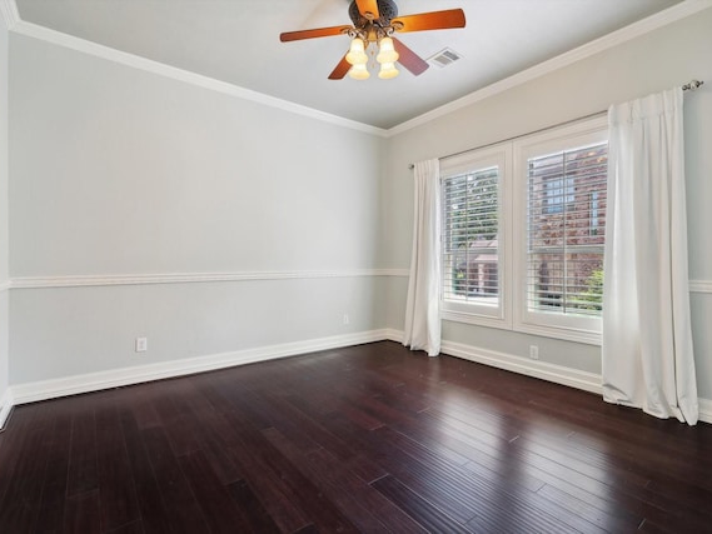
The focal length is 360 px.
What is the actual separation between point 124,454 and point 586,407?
316cm

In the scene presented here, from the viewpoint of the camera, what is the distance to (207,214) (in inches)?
143

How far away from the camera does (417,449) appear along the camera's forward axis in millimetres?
2124

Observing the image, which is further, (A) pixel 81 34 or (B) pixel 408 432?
(A) pixel 81 34

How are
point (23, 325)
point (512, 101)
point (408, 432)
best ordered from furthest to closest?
point (512, 101)
point (23, 325)
point (408, 432)

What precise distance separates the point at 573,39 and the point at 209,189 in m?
3.52

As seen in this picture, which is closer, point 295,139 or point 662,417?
point 662,417

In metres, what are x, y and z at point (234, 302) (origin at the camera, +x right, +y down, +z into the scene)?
(-1.28, 0.37, 3.82)

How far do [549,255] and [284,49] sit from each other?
2.99 metres

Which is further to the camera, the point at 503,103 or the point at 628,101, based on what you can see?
the point at 503,103

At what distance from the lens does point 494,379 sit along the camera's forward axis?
3333mm

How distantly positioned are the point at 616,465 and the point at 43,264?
4.18 m

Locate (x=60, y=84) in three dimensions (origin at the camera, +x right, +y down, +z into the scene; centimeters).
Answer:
(-238, -147, 295)

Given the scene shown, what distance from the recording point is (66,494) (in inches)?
68.6

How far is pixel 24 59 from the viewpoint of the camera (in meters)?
2.82

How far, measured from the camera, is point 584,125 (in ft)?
9.82

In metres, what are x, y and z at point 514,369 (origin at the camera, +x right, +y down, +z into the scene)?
(1.60, 1.03, 3.53)

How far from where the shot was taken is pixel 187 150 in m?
3.51

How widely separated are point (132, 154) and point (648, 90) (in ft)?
14.0

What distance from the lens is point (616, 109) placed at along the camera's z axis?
2.76 meters

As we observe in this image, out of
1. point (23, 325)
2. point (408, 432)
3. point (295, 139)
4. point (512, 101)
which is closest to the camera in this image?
point (408, 432)

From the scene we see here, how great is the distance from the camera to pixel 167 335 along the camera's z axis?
343 cm

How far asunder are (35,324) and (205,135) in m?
2.16
